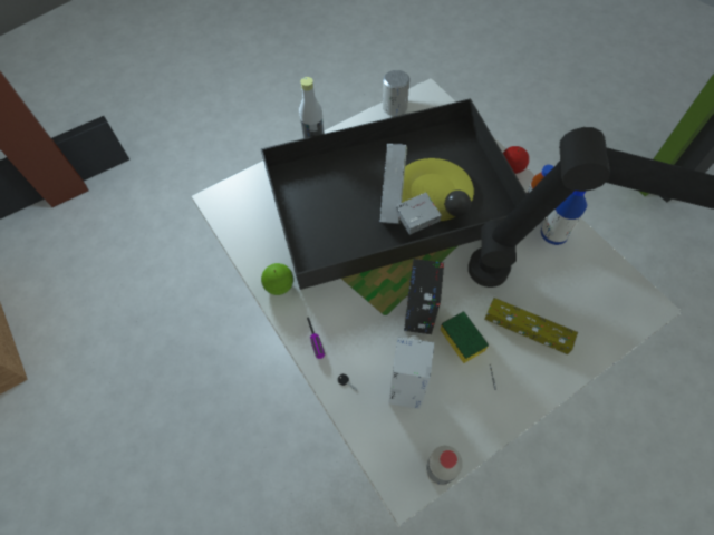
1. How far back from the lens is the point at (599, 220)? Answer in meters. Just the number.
2.41
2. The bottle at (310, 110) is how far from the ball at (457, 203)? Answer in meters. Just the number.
0.44
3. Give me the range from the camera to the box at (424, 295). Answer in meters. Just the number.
1.04
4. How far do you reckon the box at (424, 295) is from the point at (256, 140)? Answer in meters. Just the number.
1.91
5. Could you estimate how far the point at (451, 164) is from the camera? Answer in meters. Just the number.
1.41
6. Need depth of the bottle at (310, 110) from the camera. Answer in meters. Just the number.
1.33
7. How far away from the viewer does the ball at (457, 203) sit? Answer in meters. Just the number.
1.28
